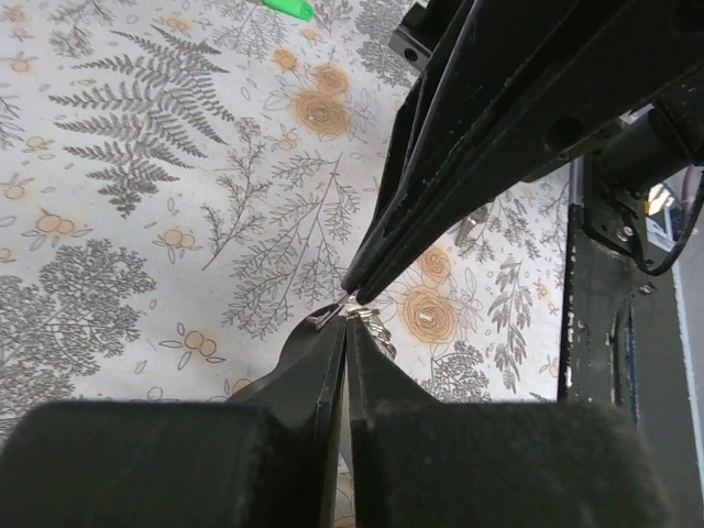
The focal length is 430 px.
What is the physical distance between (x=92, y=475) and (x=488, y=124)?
0.109 meters

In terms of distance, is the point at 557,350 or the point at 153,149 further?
the point at 557,350

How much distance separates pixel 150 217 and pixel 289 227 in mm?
80

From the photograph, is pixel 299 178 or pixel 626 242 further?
pixel 626 242

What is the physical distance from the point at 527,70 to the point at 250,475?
10.4 centimetres

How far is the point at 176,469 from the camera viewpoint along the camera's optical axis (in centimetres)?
3.1

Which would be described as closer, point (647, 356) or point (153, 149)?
point (153, 149)

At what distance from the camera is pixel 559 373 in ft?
0.993

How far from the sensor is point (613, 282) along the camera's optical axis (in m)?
0.366

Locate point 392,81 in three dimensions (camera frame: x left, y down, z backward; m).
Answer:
(-0.033, -0.165, -0.373)

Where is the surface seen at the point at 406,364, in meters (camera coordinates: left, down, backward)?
(-0.031, 0.057, -0.260)

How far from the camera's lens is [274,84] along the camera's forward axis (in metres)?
0.318

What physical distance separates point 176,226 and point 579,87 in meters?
0.212

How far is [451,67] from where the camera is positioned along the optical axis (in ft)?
0.350

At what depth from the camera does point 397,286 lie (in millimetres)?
282

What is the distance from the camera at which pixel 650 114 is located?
382mm

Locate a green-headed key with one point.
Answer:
(282, 8)

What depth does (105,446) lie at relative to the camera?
0.032 m
